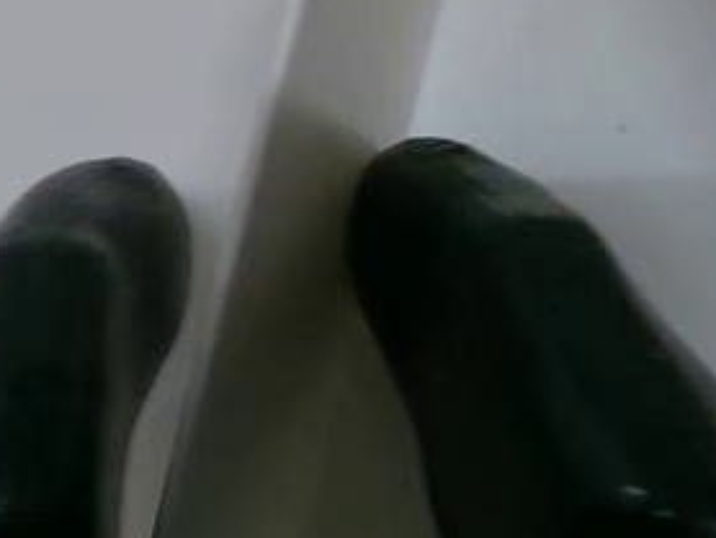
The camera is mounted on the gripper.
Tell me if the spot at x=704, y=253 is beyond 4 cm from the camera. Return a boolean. True
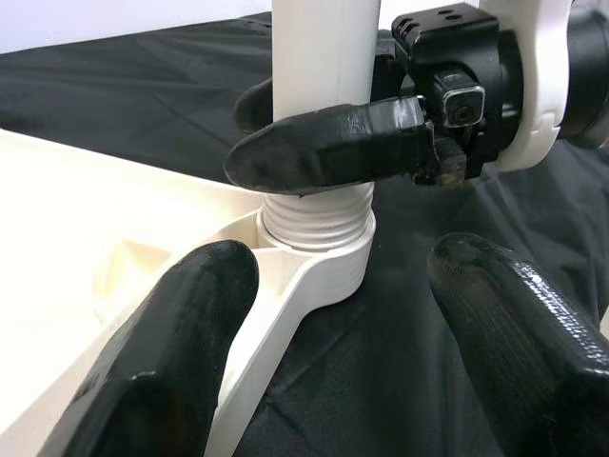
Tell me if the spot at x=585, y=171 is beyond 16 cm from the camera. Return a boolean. True
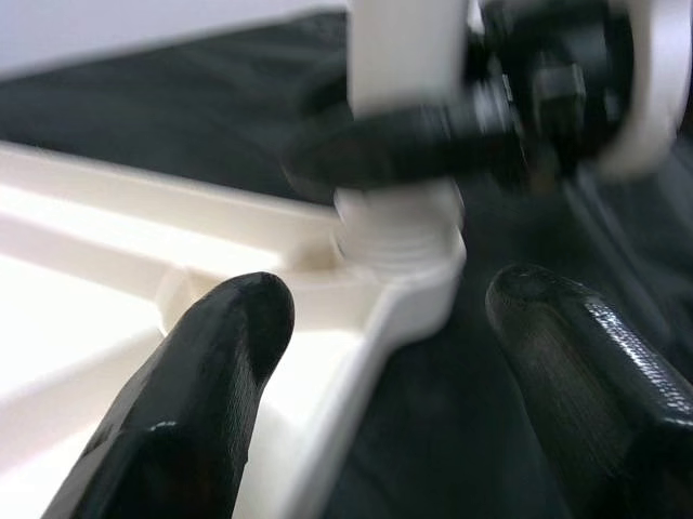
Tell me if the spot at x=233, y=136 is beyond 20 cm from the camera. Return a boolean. True
